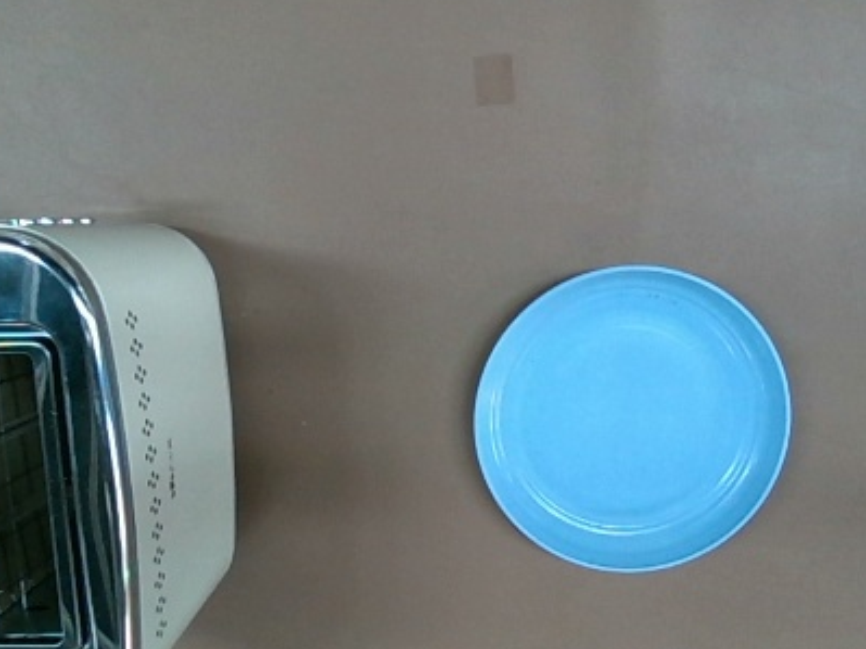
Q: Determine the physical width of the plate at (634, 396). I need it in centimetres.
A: 19.8 centimetres
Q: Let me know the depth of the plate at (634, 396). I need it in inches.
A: 21.3 inches
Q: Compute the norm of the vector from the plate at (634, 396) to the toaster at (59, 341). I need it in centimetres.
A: 33.7 centimetres
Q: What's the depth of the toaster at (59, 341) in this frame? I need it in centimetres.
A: 36.5 centimetres
